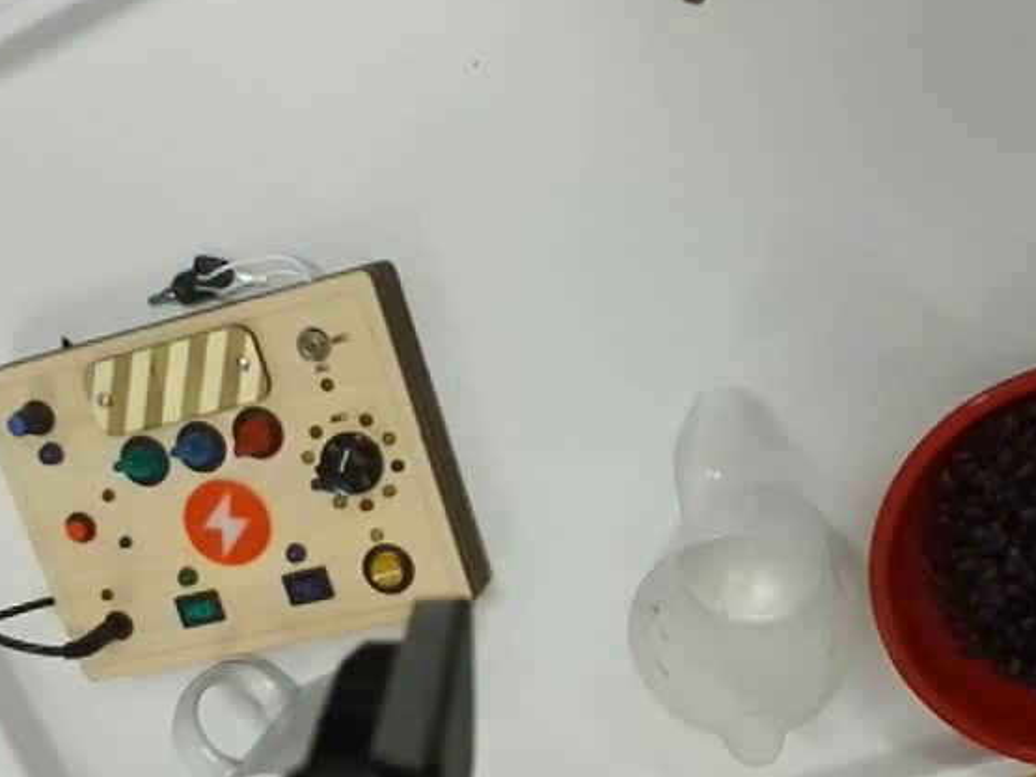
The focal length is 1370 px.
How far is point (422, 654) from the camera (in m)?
0.14
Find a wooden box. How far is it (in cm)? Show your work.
Position in the image: (300, 511)
Edge pixels: (184, 316), (277, 648)
Apparent size = √((277 - 184)² + (648 - 316)²) = 345 px
Real size ≈ 15.0 cm
Depth = focal length × real size / apparent size = 1370 × 15.0 / 345 = 59.6 cm
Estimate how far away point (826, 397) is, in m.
0.55
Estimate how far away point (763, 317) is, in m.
0.54
